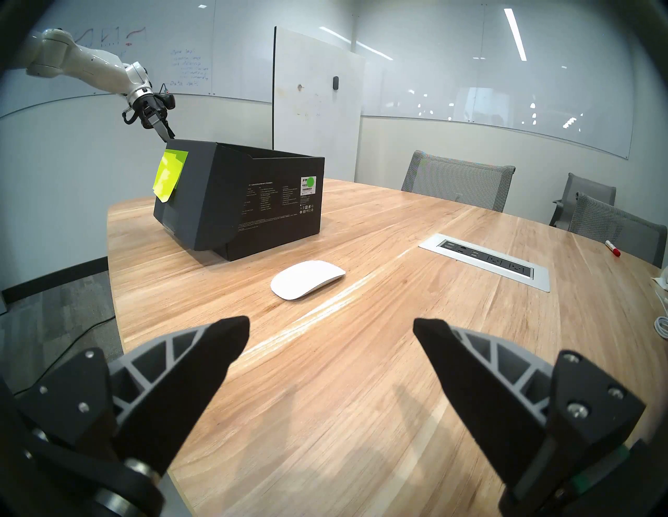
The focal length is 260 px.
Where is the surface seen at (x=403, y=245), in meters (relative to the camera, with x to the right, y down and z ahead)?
(0.148, -0.015, 0.510)

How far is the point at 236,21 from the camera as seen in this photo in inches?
69.08

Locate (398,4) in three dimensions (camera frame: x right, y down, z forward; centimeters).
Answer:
(72.8, -263.9, 221.6)

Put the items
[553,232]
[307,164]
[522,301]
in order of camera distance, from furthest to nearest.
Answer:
[553,232] → [307,164] → [522,301]

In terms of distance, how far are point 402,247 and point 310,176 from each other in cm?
22.5

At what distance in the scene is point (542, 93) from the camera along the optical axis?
1742 millimetres

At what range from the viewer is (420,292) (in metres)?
0.354

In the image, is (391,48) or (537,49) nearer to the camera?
(537,49)

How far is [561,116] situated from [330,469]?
2.796 meters

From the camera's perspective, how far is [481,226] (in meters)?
0.693

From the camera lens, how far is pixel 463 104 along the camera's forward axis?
219.1 centimetres

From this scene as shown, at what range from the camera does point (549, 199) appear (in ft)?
6.400

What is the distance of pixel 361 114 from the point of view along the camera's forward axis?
2.854 metres

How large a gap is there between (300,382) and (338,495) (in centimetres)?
9.1

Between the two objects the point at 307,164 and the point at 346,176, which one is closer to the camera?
the point at 307,164

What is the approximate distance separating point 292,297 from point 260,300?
40mm

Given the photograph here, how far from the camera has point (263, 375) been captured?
0.213 m

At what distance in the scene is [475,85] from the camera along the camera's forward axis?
2.067 meters

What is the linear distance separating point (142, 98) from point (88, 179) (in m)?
1.471

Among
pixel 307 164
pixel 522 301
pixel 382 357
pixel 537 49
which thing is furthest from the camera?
pixel 537 49

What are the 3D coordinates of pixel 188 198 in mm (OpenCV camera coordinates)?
(-215, -82, 368)

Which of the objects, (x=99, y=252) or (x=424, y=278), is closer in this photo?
(x=424, y=278)

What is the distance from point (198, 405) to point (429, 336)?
0.274ft
